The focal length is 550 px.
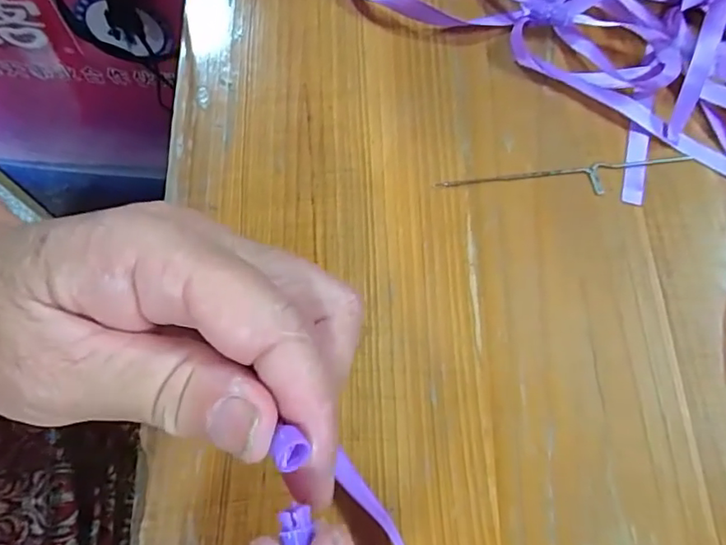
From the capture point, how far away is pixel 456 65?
0.928 feet

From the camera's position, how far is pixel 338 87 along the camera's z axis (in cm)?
27.6

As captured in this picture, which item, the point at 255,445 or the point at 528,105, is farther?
the point at 528,105

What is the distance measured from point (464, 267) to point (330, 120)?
0.098 metres

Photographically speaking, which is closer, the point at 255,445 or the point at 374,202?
the point at 255,445

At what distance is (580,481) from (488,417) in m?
0.042

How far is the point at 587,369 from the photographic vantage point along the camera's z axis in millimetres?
230

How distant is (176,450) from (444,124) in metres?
0.191

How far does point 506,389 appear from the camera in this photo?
22.8 cm

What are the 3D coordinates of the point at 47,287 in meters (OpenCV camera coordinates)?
(-0.073, 0.004, 0.126)

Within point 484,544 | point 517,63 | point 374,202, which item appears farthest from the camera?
point 517,63

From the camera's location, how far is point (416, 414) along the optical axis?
0.729ft

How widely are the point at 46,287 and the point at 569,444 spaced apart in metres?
0.193

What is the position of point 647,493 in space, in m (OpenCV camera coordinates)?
(0.111, 0.086, 0.213)

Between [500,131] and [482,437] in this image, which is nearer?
[482,437]

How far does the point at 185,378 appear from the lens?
0.429 feet

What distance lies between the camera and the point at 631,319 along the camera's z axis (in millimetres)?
237

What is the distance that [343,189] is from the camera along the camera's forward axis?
25.6cm

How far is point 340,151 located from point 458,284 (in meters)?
0.085

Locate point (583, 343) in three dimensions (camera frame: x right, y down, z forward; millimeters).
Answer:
(94, 30, 234)

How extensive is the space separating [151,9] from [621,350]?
496 mm

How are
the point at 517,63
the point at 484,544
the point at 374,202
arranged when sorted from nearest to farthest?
1. the point at 484,544
2. the point at 374,202
3. the point at 517,63

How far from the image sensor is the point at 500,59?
0.934 feet
